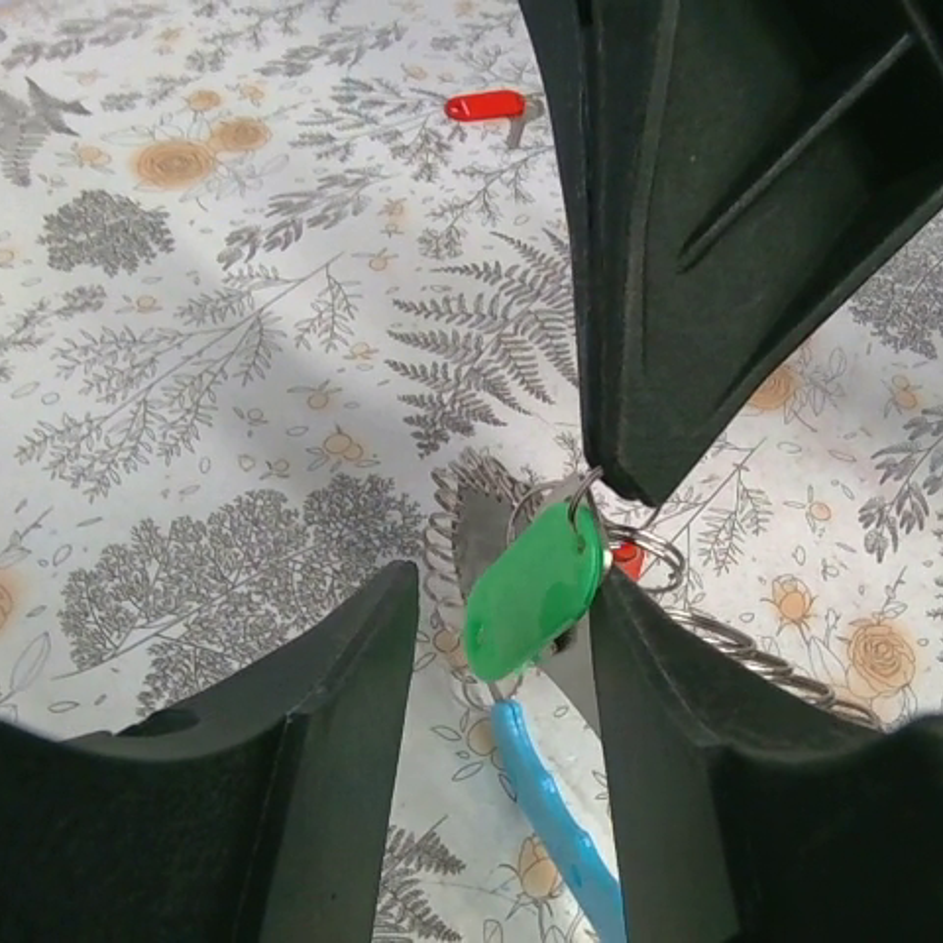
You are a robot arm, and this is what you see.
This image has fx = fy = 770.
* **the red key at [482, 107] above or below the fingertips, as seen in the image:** above
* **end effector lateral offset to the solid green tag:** 0.007 m right
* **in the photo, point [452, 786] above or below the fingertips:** below
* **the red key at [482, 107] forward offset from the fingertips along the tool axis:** 0.380 m
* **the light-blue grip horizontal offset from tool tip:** 0.025 m right
